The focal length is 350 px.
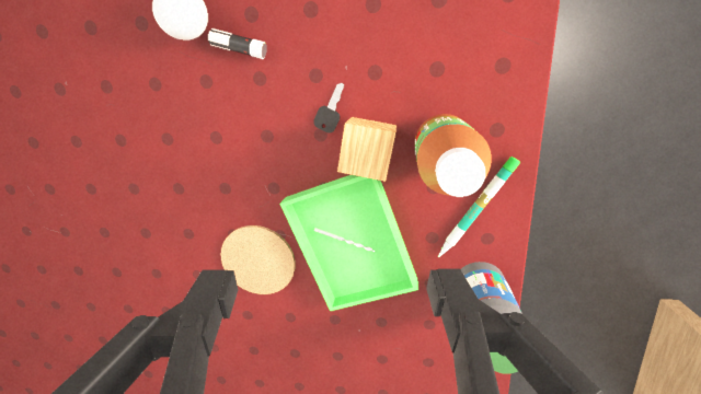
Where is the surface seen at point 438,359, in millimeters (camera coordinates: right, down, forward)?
(105, 193, 414)

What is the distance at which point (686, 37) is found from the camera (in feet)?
3.447

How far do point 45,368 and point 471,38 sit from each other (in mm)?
716

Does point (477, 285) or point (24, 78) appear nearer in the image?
point (477, 285)

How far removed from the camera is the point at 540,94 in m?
0.304

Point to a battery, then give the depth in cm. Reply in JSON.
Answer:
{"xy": [237, 43], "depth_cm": 31.1}

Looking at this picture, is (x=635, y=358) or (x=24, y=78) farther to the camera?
(x=635, y=358)

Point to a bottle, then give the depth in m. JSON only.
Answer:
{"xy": [451, 155], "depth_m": 0.222}

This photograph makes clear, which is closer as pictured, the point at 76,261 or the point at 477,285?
the point at 477,285

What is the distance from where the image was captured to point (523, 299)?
4.650 ft

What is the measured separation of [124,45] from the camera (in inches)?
13.42

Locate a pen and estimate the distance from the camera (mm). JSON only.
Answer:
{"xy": [480, 204], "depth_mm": 334}

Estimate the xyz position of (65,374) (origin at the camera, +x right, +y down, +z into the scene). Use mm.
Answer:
(-424, 264, 519)

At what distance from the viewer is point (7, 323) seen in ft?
1.636

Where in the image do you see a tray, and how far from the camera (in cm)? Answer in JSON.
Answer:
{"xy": [356, 223], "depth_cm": 36.7}

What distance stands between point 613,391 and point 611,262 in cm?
63.9

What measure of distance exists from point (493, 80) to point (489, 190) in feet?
0.326

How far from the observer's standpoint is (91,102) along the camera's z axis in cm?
36.6

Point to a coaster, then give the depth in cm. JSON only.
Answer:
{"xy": [259, 259], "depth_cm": 39.8}

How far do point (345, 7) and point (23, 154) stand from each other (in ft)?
1.311

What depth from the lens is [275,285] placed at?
40.6cm

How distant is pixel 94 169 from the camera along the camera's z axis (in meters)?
0.393

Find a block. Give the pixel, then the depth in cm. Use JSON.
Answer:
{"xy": [366, 148], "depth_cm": 29.8}
